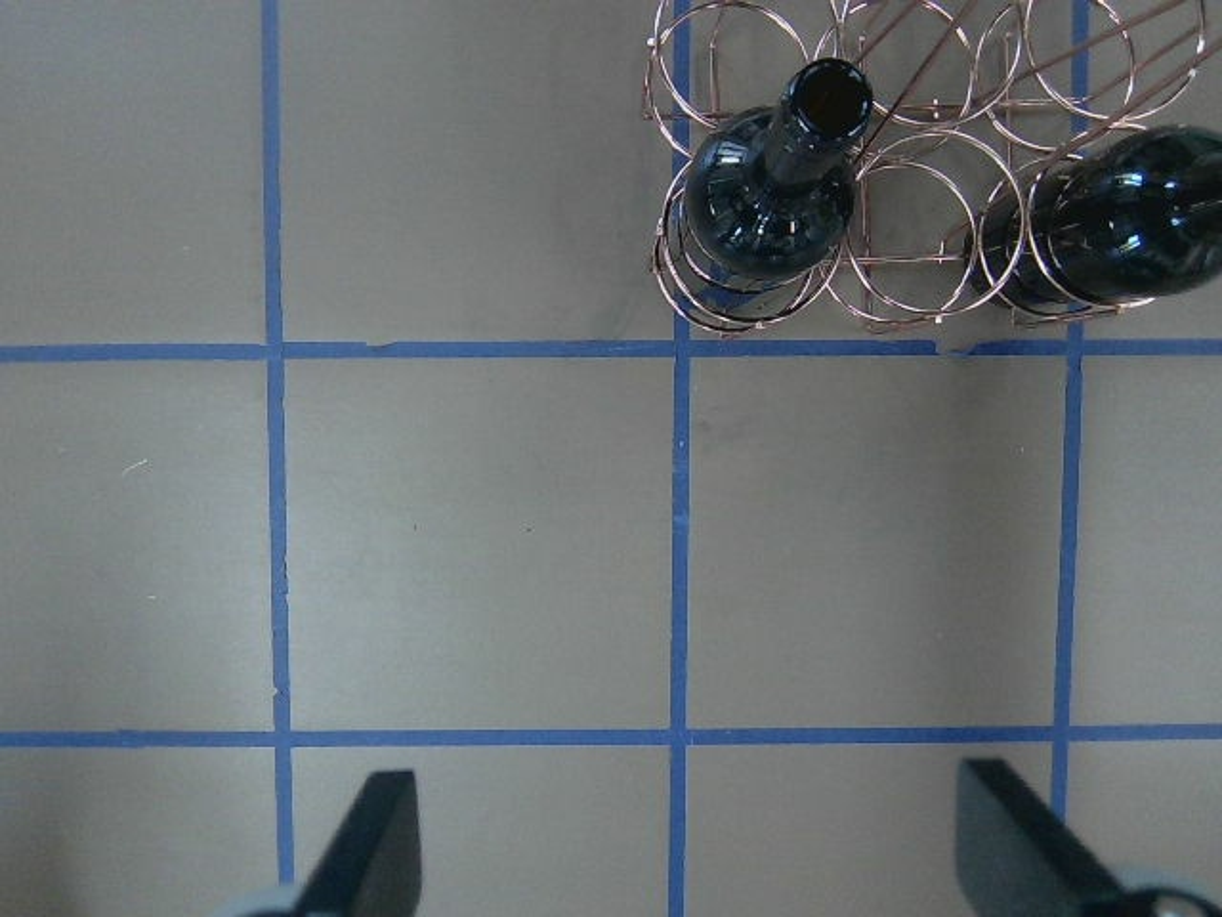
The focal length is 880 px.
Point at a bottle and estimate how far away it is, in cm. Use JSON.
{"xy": [770, 182], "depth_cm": 33.7}
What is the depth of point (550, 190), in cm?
52.5
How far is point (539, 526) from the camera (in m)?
0.538
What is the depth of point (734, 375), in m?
0.533
